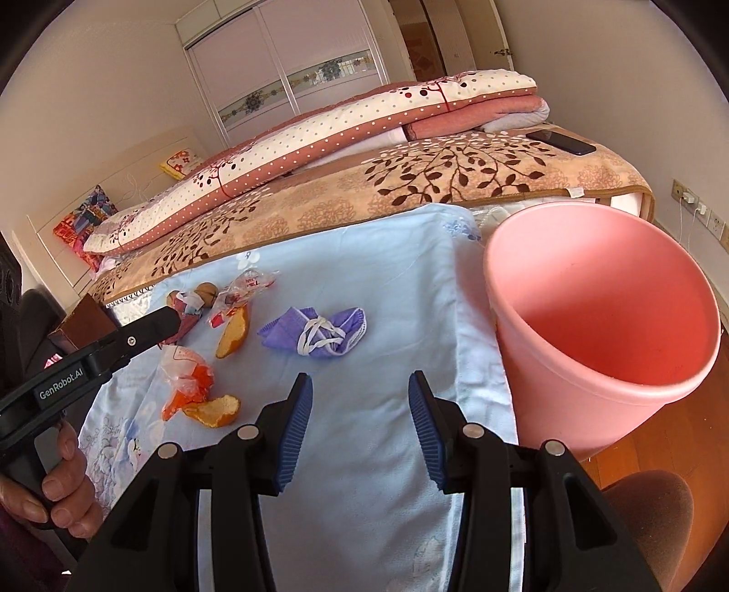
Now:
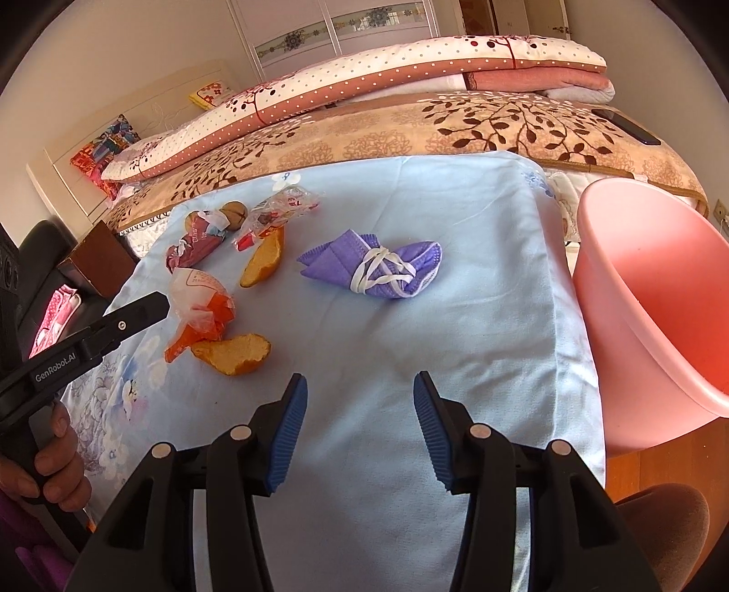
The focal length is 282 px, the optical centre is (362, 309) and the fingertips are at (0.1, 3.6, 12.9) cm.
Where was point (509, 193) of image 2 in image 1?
[430, 248]
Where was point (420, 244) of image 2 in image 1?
[347, 311]
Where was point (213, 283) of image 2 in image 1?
[194, 356]
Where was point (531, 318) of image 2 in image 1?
[439, 357]
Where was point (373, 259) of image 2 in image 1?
[311, 328]
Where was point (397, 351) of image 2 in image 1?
[334, 398]
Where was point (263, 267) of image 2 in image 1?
[233, 341]
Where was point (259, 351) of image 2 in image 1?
[233, 407]
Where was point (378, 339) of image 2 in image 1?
[319, 390]
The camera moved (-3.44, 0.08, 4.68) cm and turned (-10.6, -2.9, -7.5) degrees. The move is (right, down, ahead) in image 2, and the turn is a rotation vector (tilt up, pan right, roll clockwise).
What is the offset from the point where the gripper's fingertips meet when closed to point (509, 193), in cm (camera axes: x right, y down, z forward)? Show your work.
Same point in image 1: (430, 248)
Lens distortion: too large to triangulate
Depth ≈ 20.1 cm
Right of the camera ≈ 12.5 cm
Down from the camera ≈ -9.8 cm
Offset = (right, down, depth) − fingertips = (12.5, -9.8, 20.1) − (0.1, 3.6, 12.9) = (12.4, -13.4, 7.2) cm
If I closed now, would that point be between the fingertips? no
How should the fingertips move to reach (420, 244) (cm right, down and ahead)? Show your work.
Same point in image 1: (347, 311)
Lens distortion: small
Without the rotation = (347, 311) rotated by (10.6, 2.9, 7.5) degrees = (364, 257)
Parallax in x = 364 − 420 = -56 px
Pixels from centre = 364 − 362 = 2 px
Depth = (focal length × move right − pixels from centre × move ahead) / parallax = (282 × (-3.44) − 2 × 4.68) / (-56) = (-970.08 − 9.36) / (-56) = -979.44 / (-56) = 17.5 cm
Right of the camera ≈ 3.7 cm
Down from the camera ≈ -4.2 cm
Offset = (right, down, depth) − fingertips = (3.7, -4.2, 17.5) − (0.1, 3.6, 12.9) = (3.6, -7.8, 4.6) cm
If I closed now, would that point be between the fingertips? no
